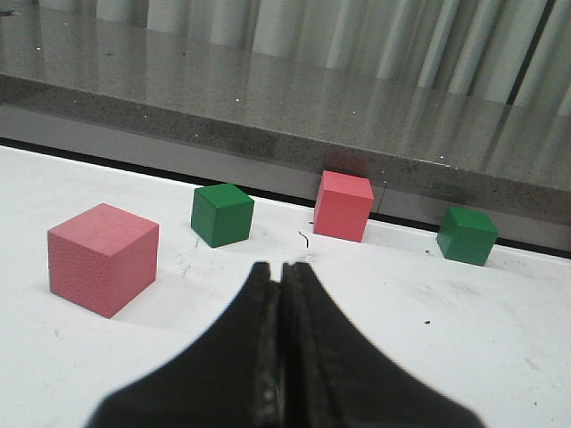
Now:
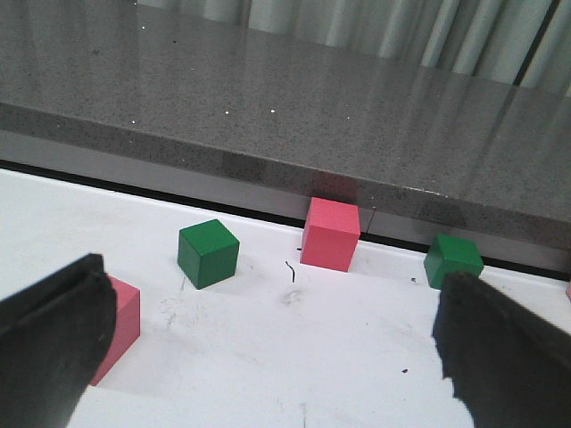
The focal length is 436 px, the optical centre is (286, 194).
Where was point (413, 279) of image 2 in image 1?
[427, 251]
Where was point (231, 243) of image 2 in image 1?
[246, 201]
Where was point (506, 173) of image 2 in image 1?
[511, 157]
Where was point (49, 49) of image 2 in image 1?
[65, 49]
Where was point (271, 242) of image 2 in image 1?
[283, 216]
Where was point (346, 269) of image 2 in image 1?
[360, 240]
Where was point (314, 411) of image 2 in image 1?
hidden
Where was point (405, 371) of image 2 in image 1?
[428, 322]
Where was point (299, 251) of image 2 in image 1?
[311, 224]
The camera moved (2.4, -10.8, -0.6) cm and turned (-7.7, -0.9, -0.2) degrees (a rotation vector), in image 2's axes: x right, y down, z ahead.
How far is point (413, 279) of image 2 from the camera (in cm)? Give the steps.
Same point in image 1: (427, 251)
Lens distortion: small
Corrected for the turn = (427, 251) rotated by (7.7, 0.9, 0.2) degrees = (433, 193)
Disparity in y = 193 − 279 = -86 px
Pixels from centre = 193 − 194 = -1 px
Depth = (focal length × move down − pixels from centre × move ahead) / disparity = (436 × (-10.8) − (-1) × (-0.6)) / (-86) = (-4708.8 − 0.6) / (-86) = -4709.4 / (-86) = 54.8 cm
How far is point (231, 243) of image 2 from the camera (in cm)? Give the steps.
Same point in image 1: (246, 201)
Lens distortion: small
Corrected for the turn = (246, 201) rotated by (7.7, 0.9, 0.2) degrees = (253, 142)
Disparity in y = 142 − 243 = -101 px
Pixels from centre = 142 − 194 = -52 px
Depth = (focal length × move down − pixels from centre × move ahead) / disparity = (436 × (-10.8) − (-52) × (-0.6)) / (-101) = (-4708.8 − 31.2) / (-101) = -4740 / (-101) = 46.9 cm
